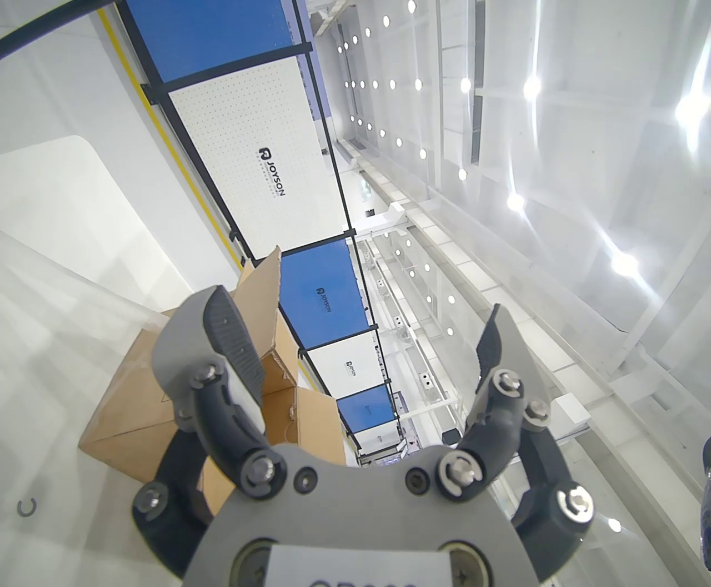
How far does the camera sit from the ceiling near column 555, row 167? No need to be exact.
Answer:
About 410 cm from the camera.
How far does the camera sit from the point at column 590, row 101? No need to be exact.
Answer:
About 322 cm from the camera.
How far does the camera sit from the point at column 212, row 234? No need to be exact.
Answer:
About 214 cm from the camera.
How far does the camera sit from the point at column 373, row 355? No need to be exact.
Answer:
About 403 cm from the camera.
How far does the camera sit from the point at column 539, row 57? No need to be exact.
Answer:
About 358 cm from the camera.
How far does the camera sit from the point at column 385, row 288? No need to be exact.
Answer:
About 769 cm from the camera.
